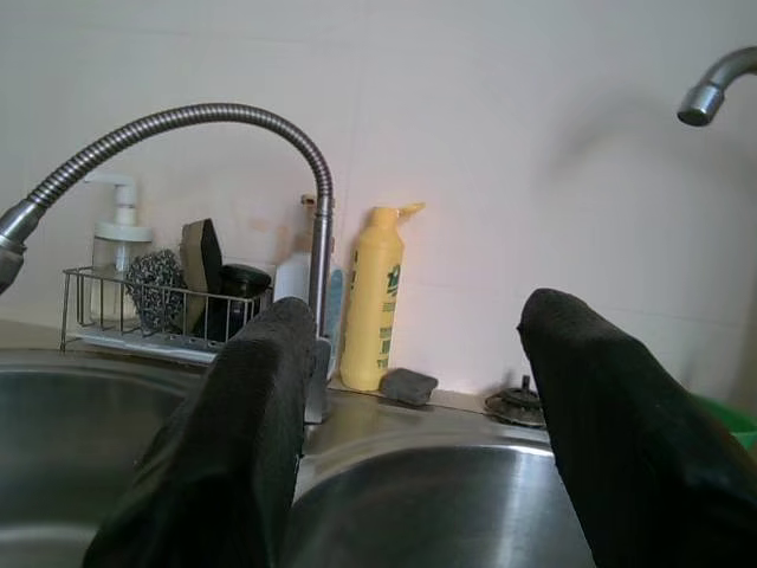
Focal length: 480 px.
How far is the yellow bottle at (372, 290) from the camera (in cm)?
50.3
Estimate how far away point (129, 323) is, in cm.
51.0
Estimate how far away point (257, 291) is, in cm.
50.9
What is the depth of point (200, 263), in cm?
46.5
